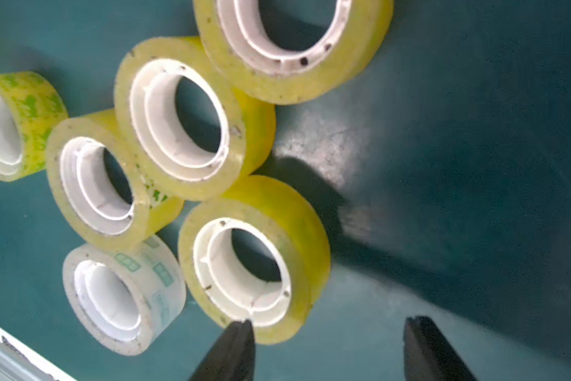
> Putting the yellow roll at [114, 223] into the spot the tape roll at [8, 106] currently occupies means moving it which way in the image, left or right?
Left.
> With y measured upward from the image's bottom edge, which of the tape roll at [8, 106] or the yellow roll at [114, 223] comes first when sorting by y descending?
The tape roll.
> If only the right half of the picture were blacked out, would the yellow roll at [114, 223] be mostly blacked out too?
No.
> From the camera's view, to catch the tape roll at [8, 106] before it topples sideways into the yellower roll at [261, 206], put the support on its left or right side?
Right.
